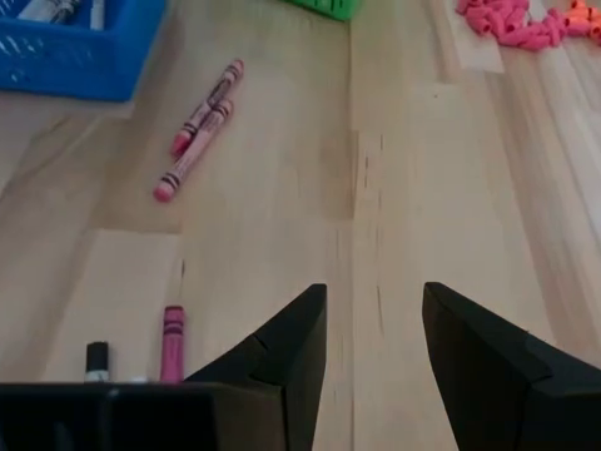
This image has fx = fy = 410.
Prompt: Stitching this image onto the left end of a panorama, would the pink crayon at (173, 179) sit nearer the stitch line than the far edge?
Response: No

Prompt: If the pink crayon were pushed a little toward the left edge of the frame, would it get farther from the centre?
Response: Yes

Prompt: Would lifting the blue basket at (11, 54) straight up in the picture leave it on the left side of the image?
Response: Yes

